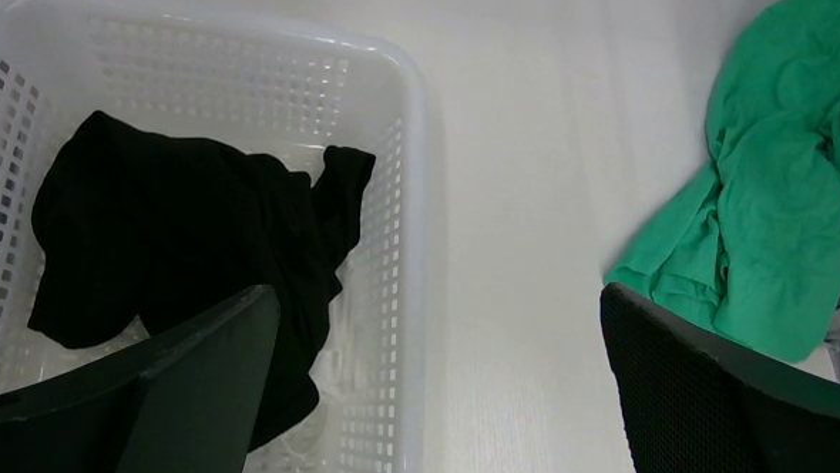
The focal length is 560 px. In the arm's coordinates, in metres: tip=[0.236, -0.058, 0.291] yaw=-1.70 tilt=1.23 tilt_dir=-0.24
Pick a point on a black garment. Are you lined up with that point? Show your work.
Black garment: at (155, 225)
Where the gripper would land, going straight down: (339, 371)
Gap right in the image ≈ -0.109 m
Gap up in the image ≈ 0.071 m
Image right, in the arm's axes = (cos(yaw), sin(yaw)) = (cos(-1.70), sin(-1.70)) = (-0.129, -0.992)
Image up, in the arm's axes = (-sin(yaw), cos(yaw)) = (0.992, -0.129)
Move = gap right × image right + gap up × image up = -0.109 × (-0.129, -0.992) + 0.071 × (0.992, -0.129) = (0.084, 0.099) m
New position = tip + move = (0.236, -0.058) + (0.084, 0.099) = (0.320, 0.041) m
Length of the move = √(0.084² + 0.099²) = 0.130 m
Lined up (within 0.02 m)? 0.130 ≥ 0.02, so no
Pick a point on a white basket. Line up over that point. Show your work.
White basket: at (57, 53)
Where the gripper would land, going straight down: (339, 371)
Gap right in the image ≈ -0.190 m
Gap up in the image ≈ 0.187 m
Image right, in the arm's axes = (cos(yaw), sin(yaw)) = (cos(-1.70), sin(-1.70)) = (-0.129, -0.992)
Image up, in the arm's axes = (-sin(yaw), cos(yaw)) = (0.992, -0.129)
Move = gap right × image right + gap up × image up = -0.190 × (-0.129, -0.992) + 0.187 × (0.992, -0.129) = (0.210, 0.164) m
New position = tip + move = (0.236, -0.058) + (0.210, 0.164) = (0.446, 0.106) m
Length of the move = √(0.210² + 0.164²) = 0.266 m
Lined up already (within 0.02 m)? 0.266 ≥ 0.02, so no
